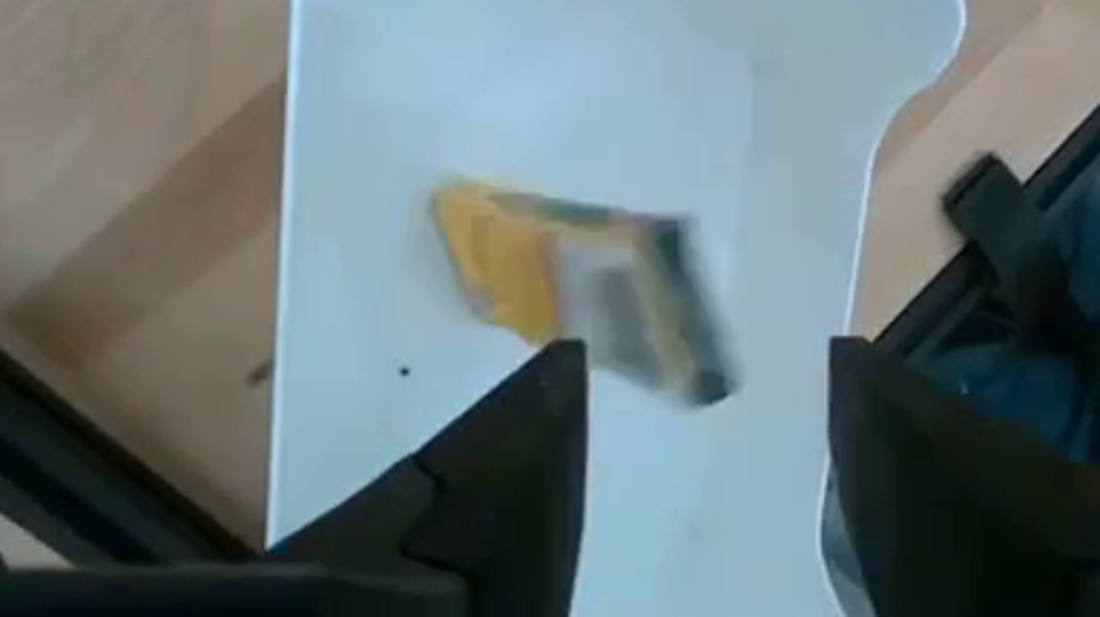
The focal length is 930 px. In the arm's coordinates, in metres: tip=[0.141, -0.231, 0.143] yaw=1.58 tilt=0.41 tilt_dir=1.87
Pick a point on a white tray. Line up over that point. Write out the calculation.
White tray: pixel (581, 55)
Going straight down, the gripper lands at: (437, 156)
Offset right in the image ≈ 0.040 m
Offset up in the image ≈ 0.025 m
Image right, in the arm's axes = (cos(yaw), sin(yaw)) = (cos(1.58), sin(1.58)) = (-0.009, 1.000)
Image up, in the arm's axes = (-sin(yaw), cos(yaw)) = (-1.000, -0.009)
Move = offset right × image right + offset up × image up = 0.040 × (-0.009, 1.000) + 0.025 × (-1.000, -0.009) = (-0.025, 0.040) m
New position = tip + move = (0.141, -0.231) + (-0.025, 0.040) = (0.116, -0.191) m
Length of the move = √((-0.025)² + 0.040²) = 0.047 m
Lined up before the move (within 0.02 m)? 0.047 ≥ 0.02, so no
